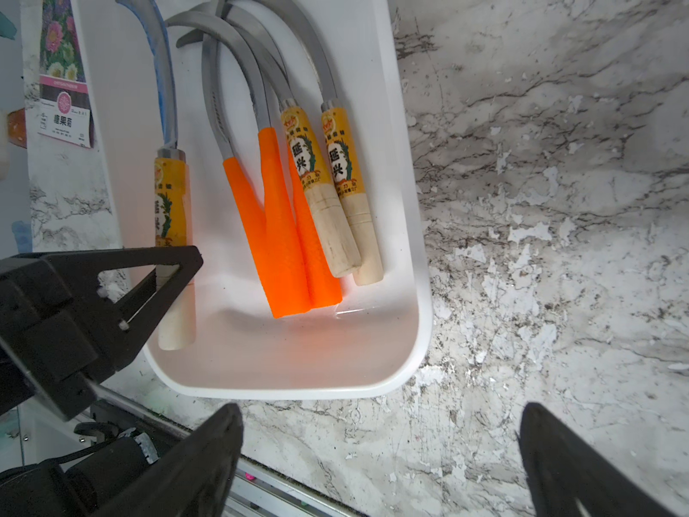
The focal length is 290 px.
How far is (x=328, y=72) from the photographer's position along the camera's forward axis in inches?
8.93

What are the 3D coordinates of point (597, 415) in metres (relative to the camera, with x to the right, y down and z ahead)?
(0.175, 0.101, 0.183)

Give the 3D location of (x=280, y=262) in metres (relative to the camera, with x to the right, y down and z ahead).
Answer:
(-0.049, 0.003, 0.238)

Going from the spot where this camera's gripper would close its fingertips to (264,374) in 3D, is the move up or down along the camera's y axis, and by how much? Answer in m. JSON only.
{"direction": "down", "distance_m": 0.030}

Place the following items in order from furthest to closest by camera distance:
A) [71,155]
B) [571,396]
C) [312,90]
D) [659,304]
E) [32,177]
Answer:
[32,177] > [71,155] > [312,90] > [571,396] > [659,304]

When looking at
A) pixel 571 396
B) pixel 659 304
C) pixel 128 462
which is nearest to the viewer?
pixel 659 304

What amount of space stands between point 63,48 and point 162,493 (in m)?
0.513

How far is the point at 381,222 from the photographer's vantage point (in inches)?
9.27

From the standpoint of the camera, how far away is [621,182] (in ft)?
0.544

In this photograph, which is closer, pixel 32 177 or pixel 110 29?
pixel 110 29

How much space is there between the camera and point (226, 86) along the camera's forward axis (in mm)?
284

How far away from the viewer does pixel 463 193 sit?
20.7cm

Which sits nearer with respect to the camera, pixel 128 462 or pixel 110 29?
pixel 110 29

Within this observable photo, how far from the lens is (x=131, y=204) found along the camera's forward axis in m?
0.250

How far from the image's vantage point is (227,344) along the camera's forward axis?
273 mm

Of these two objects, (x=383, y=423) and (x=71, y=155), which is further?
(x=71, y=155)

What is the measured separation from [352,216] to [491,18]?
15.9 centimetres

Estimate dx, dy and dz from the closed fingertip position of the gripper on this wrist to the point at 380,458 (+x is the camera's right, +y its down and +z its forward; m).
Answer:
(0.023, 0.117, 0.163)

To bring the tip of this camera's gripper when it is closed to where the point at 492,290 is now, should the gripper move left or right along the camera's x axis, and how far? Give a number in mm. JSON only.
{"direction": "right", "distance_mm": 100}

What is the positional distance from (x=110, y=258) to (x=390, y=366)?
167 millimetres

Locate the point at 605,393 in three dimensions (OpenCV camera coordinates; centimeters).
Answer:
(17.8, 8.6, 18.0)

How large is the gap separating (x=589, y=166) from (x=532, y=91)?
0.198 ft

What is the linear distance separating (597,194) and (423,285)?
0.437 ft

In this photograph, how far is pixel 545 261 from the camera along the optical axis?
0.617 feet

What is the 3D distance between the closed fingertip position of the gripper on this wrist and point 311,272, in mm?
151

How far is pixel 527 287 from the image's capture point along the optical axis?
194 mm

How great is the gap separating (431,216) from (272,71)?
174mm
